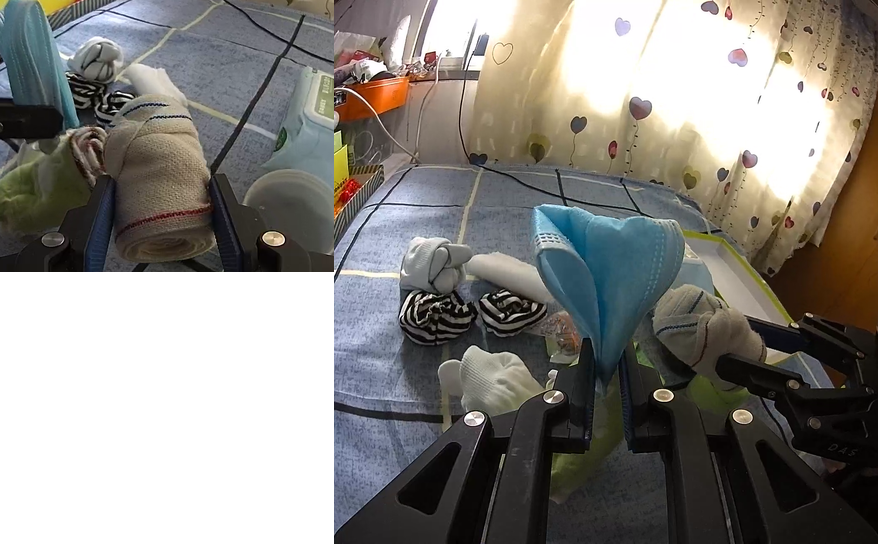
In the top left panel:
How far from the camera would you say point (32, 247) is in centimetres?

approximately 7.5 cm

How much more distant than the rolled beige sock at pixel (161, 178) is point (168, 40) in centimetres?

approximately 32.2 cm

How much distance separates the camera from point (143, 176) in centimetres?

approximately 11.5 cm

Which of point (287, 198) or point (328, 40) is the shorter distance from the camera?

point (287, 198)

Tell me whether point (131, 77) is closer to the camera than the round white lid at pixel (295, 212). Reply YES or NO.

NO

What's the depth to point (259, 149) in centimetres?

approximately 28.2 cm

Distance from the rolled beige sock at pixel (161, 178) to point (287, 198) in centimetres?

approximately 10.5 cm

